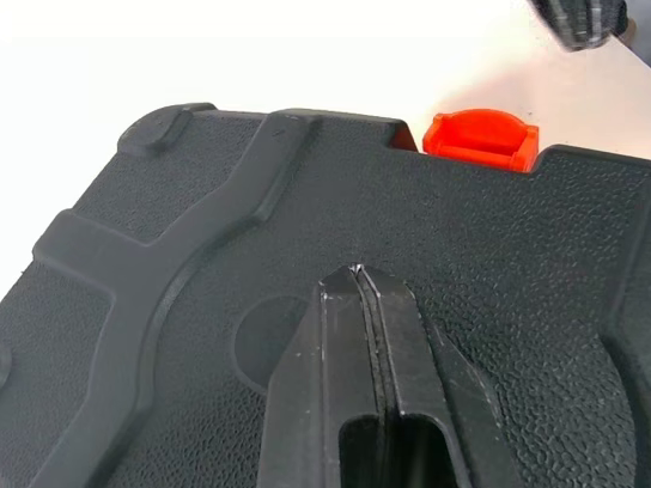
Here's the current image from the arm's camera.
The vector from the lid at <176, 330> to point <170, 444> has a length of 1.1 inches.
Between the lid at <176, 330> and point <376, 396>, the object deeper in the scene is the lid at <176, 330>.
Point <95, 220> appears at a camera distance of 6.3 inches.
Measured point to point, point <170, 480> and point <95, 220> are 3.8 inches apart.
